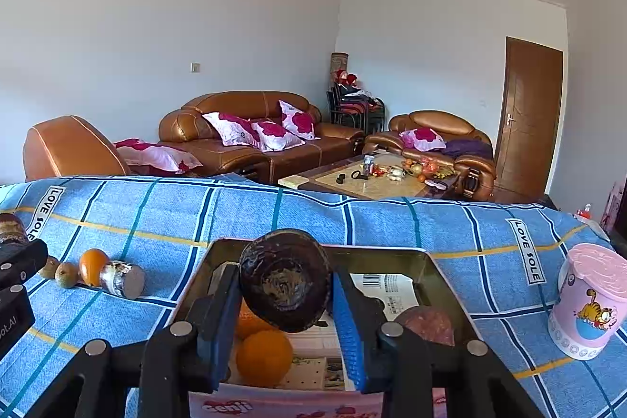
Q1. Estimate the dark brown round fruit located at column 283, row 267's real width, not how big it looks in the image. [centimetres] Digits only.
A1. 3.5

Q2. If I'm looking through this camera, how far away is the dark brown round fruit located at column 283, row 267, in centimetres? Digits only.
A2. 10.9

